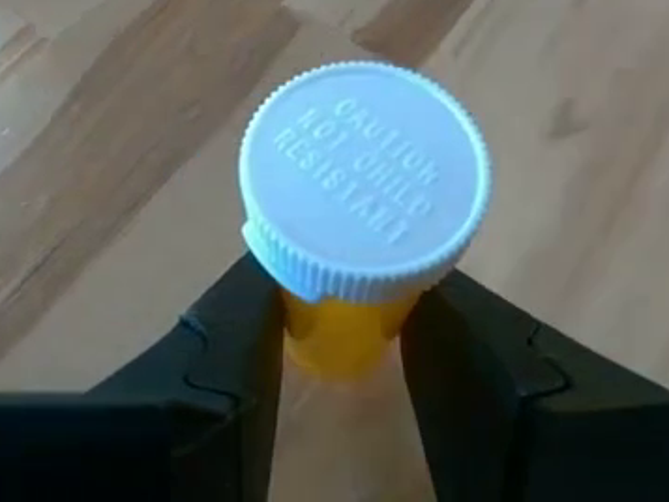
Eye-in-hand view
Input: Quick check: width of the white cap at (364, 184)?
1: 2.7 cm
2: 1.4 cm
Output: 1
